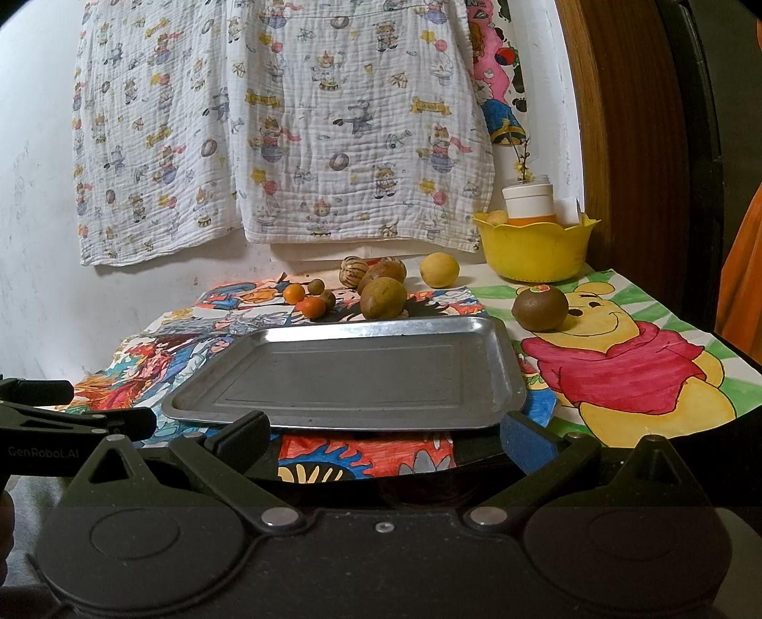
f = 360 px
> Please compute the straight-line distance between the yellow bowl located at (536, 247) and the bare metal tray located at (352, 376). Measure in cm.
Roughly 32.2 cm.
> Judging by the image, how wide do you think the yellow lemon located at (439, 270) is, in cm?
Roughly 6.2 cm.
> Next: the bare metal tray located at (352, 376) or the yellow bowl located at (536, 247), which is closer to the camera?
The bare metal tray.
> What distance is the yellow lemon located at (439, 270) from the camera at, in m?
Roughly 0.534 m.
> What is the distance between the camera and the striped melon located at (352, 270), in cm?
Roughly 58.4 cm.
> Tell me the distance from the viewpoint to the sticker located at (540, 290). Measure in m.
Roughly 0.354 m.
